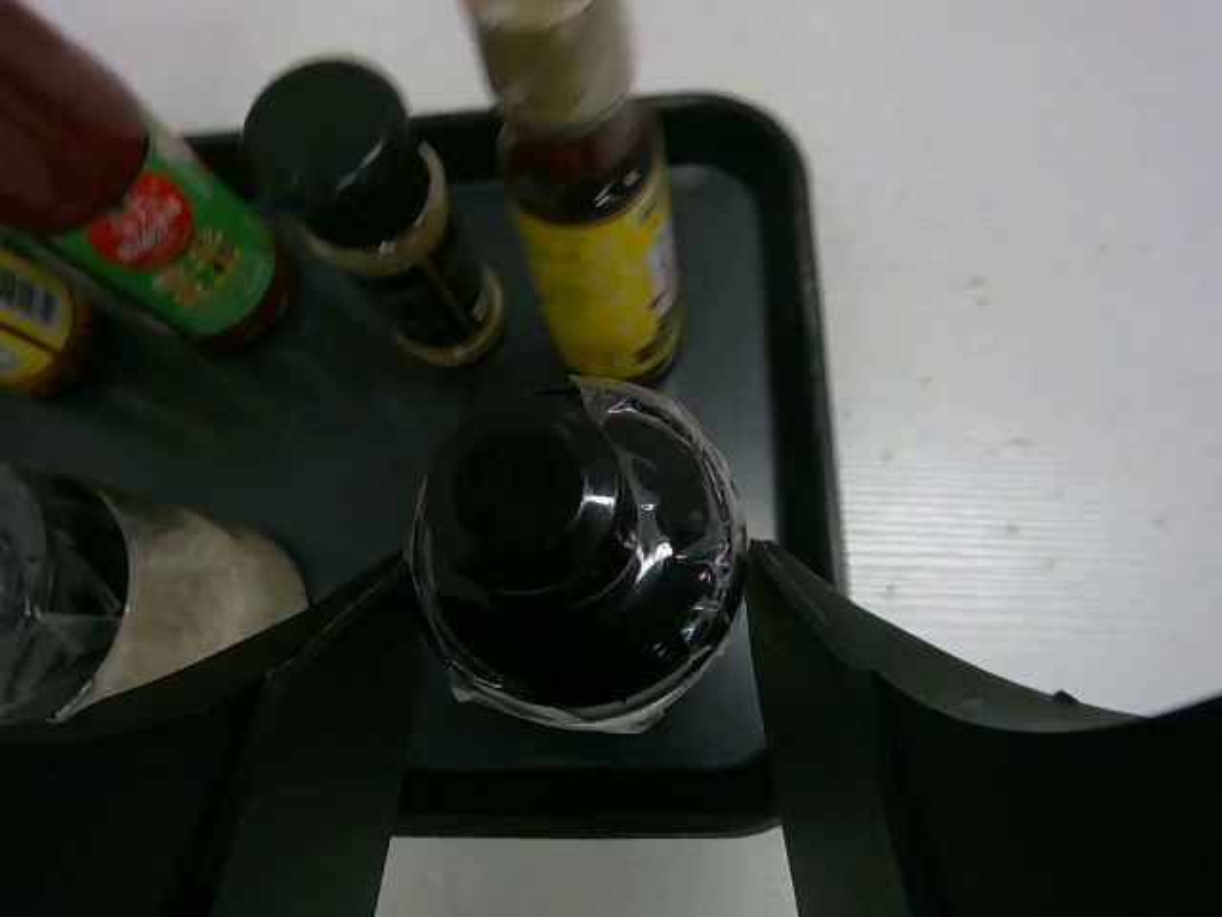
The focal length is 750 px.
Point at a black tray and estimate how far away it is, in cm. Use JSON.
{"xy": [302, 438], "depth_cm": 26.8}
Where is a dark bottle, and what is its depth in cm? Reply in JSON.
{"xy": [333, 148], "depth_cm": 17.1}
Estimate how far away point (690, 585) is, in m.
0.116
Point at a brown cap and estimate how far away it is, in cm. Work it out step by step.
Location: (558, 56)
Edges: (485, 63), (632, 63)
Apparent span = 632 - 485 = 147 px
Real span ≈ 2.6 cm
Distance from the camera = focal length · real span / apparent span = 750 · 2.6 / 147 = 13.3 cm
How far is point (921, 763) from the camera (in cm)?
6.5
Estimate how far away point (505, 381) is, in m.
0.266
